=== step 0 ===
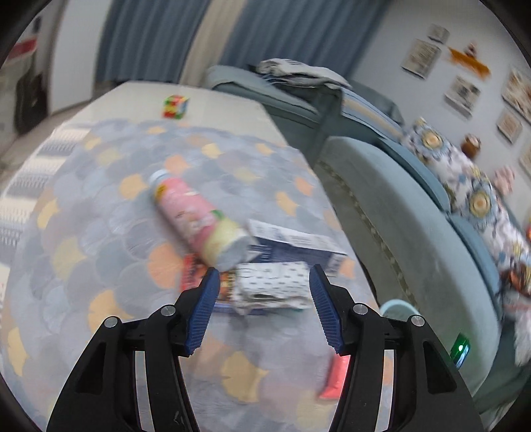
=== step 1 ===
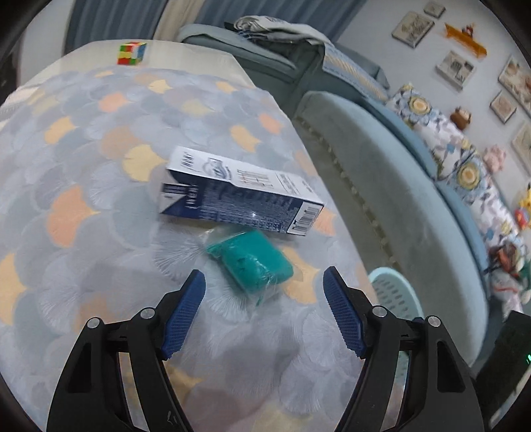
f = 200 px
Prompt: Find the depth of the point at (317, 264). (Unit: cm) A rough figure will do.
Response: The point at (317, 264) has a depth from the camera of 20 centimetres.

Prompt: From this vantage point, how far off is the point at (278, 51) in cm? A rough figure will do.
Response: The image puts the point at (278, 51) at a depth of 98 centimetres.

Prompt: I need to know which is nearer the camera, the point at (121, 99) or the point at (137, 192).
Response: Between the point at (121, 99) and the point at (137, 192), the one that comes first in depth is the point at (137, 192).

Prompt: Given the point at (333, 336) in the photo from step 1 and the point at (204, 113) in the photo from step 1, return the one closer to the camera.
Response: When the point at (333, 336) in the photo from step 1 and the point at (204, 113) in the photo from step 1 are compared by distance to the camera, the closer is the point at (333, 336) in the photo from step 1.

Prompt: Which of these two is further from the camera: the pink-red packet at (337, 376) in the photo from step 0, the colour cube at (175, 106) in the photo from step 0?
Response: Between the pink-red packet at (337, 376) in the photo from step 0 and the colour cube at (175, 106) in the photo from step 0, the more distant from the lens is the colour cube.

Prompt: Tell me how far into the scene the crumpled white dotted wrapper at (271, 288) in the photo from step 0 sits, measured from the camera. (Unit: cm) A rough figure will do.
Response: The crumpled white dotted wrapper at (271, 288) in the photo from step 0 sits 20 centimetres from the camera.

